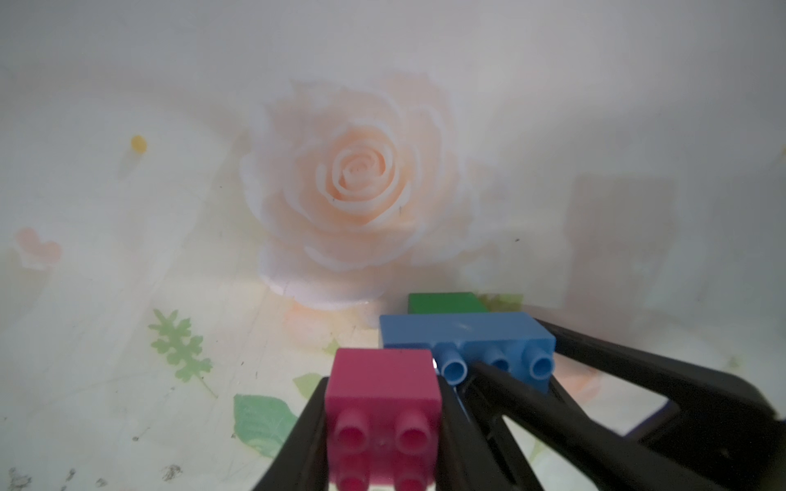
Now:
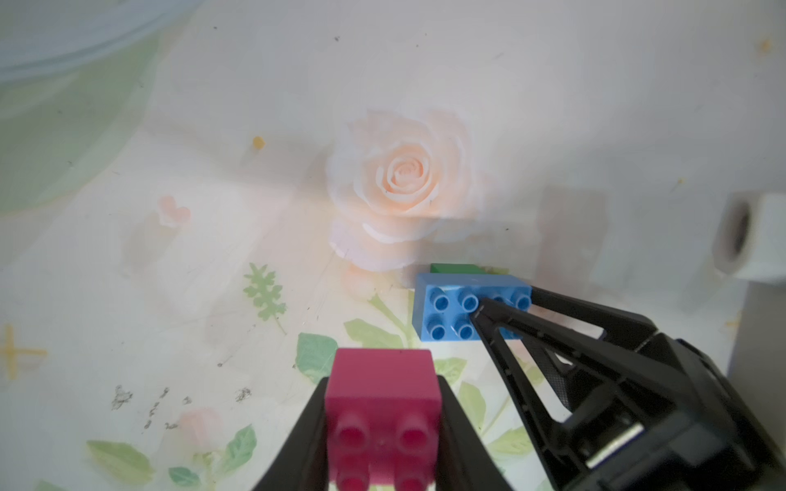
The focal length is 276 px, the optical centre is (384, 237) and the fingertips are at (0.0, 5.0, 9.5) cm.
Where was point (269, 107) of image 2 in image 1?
[147, 91]
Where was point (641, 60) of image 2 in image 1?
out of view
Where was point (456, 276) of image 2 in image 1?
[439, 321]
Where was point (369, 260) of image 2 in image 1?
[319, 296]
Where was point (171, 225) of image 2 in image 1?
[38, 267]
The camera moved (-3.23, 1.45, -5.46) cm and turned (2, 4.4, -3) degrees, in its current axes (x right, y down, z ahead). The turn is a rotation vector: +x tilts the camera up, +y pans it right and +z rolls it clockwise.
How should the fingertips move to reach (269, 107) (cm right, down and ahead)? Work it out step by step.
Match in image 1: (147, 91)
Lens distortion: small
Without the rotation = (147, 91) rotated by (-2, -4.4, 3) degrees = (121, 80)
Parallax in x = 121 − 269 = -148 px
Pixels from centre = 121 − 384 = -263 px
Depth = (focal length × move right − pixels from centre × move ahead) / parallax = (276 × (-3.23) − (-263) × (-5.46)) / (-148) = (-891.48 − 1435.98) / (-148) = -2327.46 / (-148) = 15.7 cm
Right of the camera ≈ -6.5 cm
Down from the camera ≈ -6.9 cm
From the fingertips = (right, down, depth) − fingertips = (-6.5, -6.9, 15.7) − (0.0, 5.0, 9.5) = (-6.5, -11.9, 6.2) cm
Between the fingers? no
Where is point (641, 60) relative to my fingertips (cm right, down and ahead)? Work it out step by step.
Match in image 1: out of view, so can't triangulate
Depth by eye ≈ 18.8 cm
Right of the camera ≈ 17.6 cm
Down from the camera ≈ -11.3 cm
From the fingertips = (right, down, depth) − fingertips = (17.6, -11.3, 18.8) − (0.0, 5.0, 9.5) = (17.6, -16.3, 9.3) cm
Between the fingers? no
